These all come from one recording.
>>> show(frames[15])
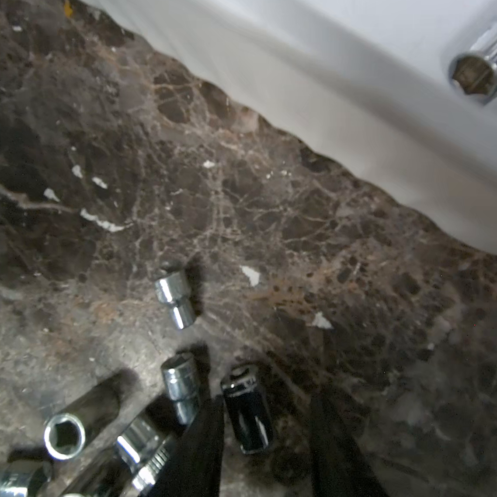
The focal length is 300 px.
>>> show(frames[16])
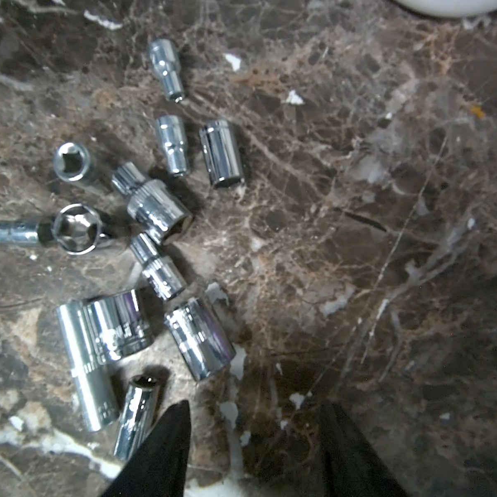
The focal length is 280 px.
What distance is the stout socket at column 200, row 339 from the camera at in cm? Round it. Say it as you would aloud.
Ten centimetres.

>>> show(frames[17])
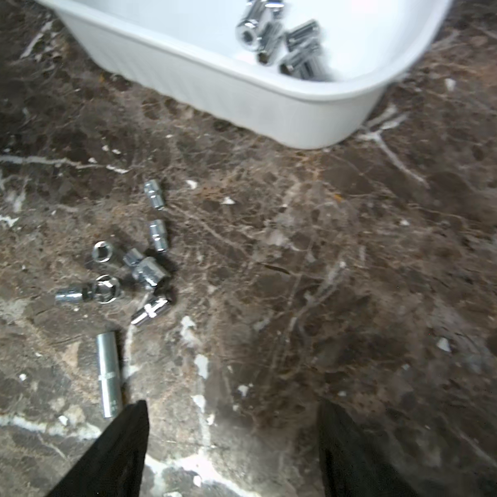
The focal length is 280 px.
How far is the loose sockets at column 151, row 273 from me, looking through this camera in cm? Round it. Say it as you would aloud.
Seventeen centimetres.

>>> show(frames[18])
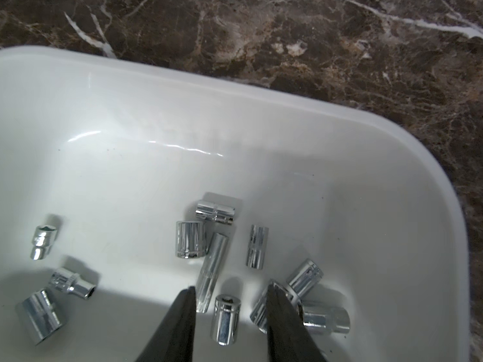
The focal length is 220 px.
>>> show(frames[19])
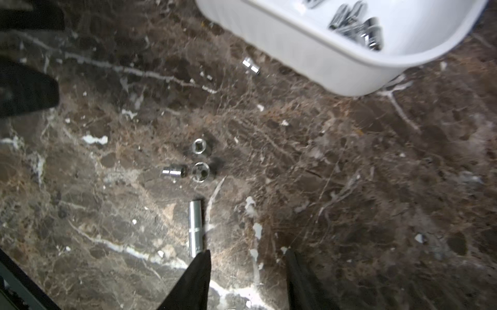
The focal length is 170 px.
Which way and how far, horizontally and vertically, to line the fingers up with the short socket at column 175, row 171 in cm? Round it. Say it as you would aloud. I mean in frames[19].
Seven centimetres to the left and zero centimetres up.

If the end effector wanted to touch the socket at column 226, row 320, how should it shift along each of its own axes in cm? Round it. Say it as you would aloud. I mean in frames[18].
Zero centimetres to the left, five centimetres down and two centimetres forward.

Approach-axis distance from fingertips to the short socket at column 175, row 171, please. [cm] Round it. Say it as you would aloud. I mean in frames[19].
Eight centimetres.

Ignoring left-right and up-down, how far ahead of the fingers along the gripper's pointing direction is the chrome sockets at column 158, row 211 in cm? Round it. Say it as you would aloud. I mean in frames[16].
Three centimetres.

